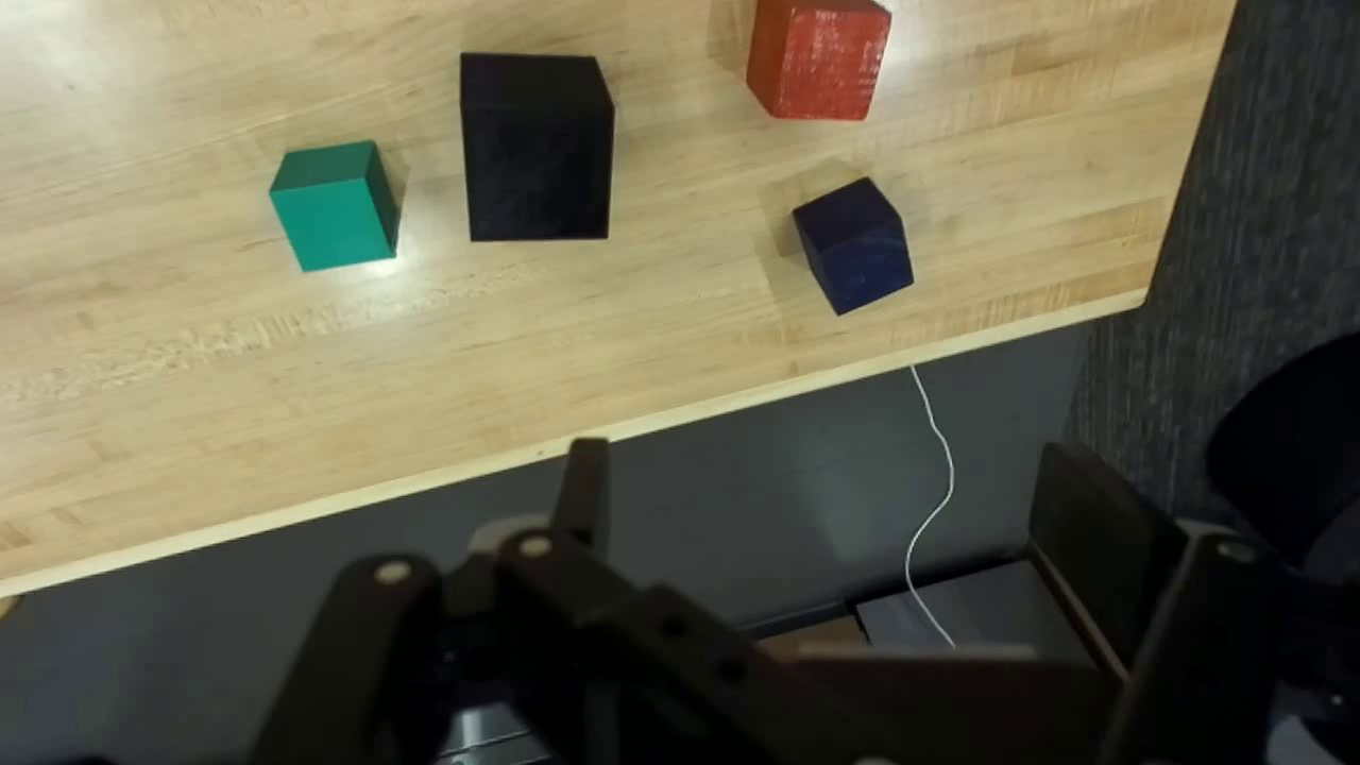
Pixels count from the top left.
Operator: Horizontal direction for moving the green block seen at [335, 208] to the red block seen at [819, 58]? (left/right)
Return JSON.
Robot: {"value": "right"}
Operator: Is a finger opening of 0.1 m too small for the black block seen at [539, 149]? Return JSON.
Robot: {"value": false}
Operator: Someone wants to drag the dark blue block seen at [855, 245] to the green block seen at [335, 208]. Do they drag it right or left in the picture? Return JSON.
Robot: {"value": "left"}
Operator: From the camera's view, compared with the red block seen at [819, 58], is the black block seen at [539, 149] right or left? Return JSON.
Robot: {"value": "left"}
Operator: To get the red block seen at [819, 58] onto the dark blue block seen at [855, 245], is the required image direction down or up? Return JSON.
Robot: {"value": "down"}
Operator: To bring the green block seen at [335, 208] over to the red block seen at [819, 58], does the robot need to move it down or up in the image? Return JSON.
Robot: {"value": "up"}
